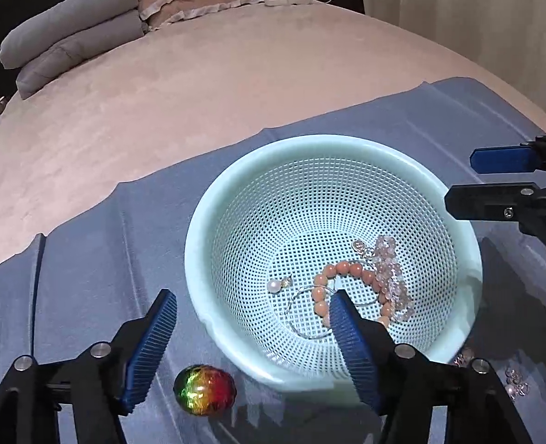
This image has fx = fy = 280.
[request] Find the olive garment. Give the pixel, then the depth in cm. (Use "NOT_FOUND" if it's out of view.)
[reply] NOT_FOUND
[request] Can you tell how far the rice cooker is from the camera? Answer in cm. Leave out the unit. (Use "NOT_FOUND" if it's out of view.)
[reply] NOT_FOUND
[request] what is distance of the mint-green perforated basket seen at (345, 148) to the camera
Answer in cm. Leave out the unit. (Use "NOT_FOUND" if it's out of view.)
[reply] 23.9
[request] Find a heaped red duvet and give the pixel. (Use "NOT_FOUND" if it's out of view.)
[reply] NOT_FOUND
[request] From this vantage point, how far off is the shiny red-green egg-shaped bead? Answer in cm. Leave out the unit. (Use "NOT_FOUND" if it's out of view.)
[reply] 17.7
